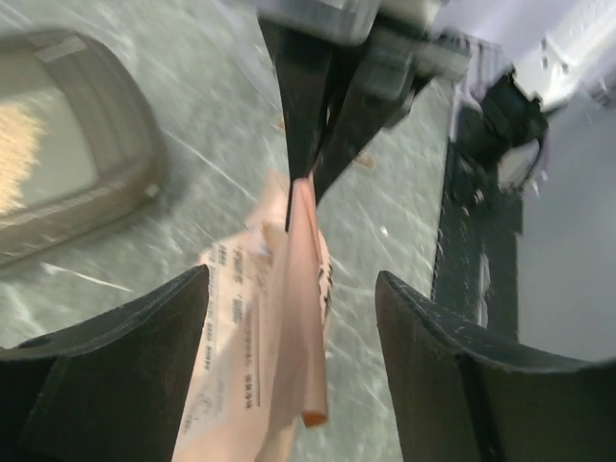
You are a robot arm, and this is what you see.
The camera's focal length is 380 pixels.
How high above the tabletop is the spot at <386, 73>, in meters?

Measured up from the tabletop, the spot at <386, 73> is at 0.325 m.

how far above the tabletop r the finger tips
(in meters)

The tool tip's height over the tabletop is 0.273 m.

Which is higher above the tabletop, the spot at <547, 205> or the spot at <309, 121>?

The one that's higher is the spot at <309, 121>.

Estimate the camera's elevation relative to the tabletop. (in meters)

The camera is 0.414 m above the tabletop.

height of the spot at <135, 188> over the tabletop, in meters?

Relative to the tabletop, the height of the spot at <135, 188> is 0.074 m.

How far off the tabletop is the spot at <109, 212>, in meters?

Measured up from the tabletop, the spot at <109, 212> is at 0.067 m.

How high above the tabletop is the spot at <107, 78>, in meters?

Relative to the tabletop, the height of the spot at <107, 78> is 0.078 m.

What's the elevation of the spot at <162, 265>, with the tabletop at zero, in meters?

The spot at <162, 265> is 0.000 m above the tabletop.

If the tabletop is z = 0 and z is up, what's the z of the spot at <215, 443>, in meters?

The spot at <215, 443> is 0.151 m above the tabletop.

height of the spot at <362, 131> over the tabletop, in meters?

Relative to the tabletop, the height of the spot at <362, 131> is 0.294 m.

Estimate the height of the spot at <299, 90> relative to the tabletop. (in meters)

Measured up from the tabletop, the spot at <299, 90> is at 0.305 m.

